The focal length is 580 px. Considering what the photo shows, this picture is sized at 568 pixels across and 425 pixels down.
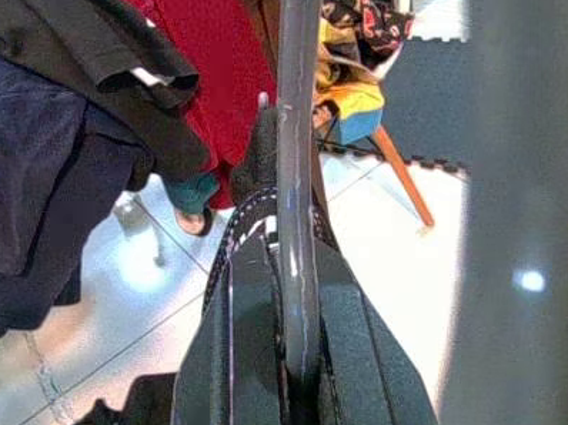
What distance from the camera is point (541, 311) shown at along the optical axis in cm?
8.4

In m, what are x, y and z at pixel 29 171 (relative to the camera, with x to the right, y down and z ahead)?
(-0.192, -0.030, 0.420)

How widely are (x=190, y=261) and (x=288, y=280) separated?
118.4cm

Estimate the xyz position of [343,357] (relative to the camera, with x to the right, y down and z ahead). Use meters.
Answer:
(0.007, 0.018, 0.075)

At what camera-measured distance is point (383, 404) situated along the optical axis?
7.2 cm

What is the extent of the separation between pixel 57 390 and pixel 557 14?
44.95 inches

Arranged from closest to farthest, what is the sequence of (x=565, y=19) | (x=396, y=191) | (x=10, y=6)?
(x=565, y=19), (x=10, y=6), (x=396, y=191)

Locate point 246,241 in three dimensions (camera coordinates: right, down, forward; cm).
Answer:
(-0.6, 0.4, 9.1)

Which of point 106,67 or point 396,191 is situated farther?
point 396,191

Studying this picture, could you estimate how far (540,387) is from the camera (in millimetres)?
82

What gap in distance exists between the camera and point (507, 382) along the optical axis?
0.289 feet

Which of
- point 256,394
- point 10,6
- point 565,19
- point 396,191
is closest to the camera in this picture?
point 256,394

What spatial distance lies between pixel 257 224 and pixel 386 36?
0.81 meters

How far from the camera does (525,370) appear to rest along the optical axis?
83 mm

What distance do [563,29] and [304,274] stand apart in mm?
89

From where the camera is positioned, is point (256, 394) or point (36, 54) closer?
point (256, 394)

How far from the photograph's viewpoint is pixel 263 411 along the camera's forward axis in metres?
0.07

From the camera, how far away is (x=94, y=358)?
1.12 metres

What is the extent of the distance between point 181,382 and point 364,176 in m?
1.23

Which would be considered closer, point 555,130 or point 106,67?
point 555,130

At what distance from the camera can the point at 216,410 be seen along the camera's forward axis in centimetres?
6.7

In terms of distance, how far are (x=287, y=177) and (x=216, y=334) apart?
0.074 feet

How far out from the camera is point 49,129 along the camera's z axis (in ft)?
1.38
